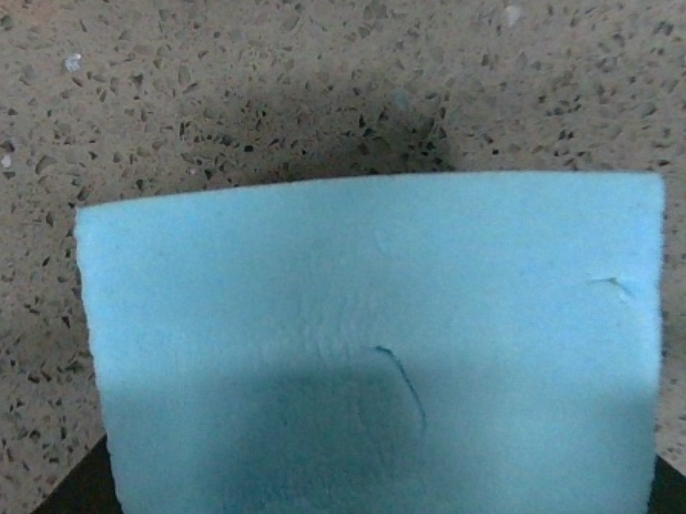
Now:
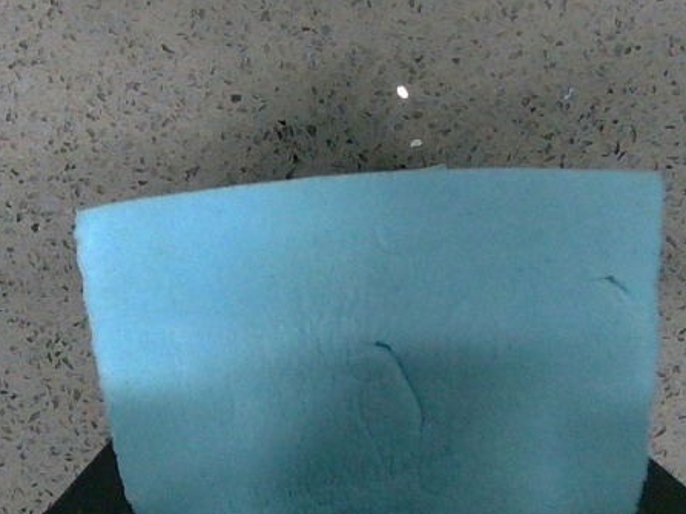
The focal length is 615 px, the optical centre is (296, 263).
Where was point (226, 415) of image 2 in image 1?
moved
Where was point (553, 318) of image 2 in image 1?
moved
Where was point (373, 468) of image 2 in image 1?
moved
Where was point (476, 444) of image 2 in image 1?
moved
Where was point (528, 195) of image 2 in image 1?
moved
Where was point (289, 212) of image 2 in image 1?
moved
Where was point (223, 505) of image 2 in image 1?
moved
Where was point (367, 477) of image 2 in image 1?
moved
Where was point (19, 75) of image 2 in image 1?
[510, 2]
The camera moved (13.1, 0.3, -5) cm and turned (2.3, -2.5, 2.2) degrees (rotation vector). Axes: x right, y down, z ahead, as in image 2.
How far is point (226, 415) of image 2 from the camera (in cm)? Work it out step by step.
Match in image 1: it moved, so can't triangulate
Estimated depth ≈ 6.5 cm
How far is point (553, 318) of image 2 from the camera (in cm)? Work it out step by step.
Match in image 1: it moved, so can't triangulate
Estimated depth ≈ 6.4 cm
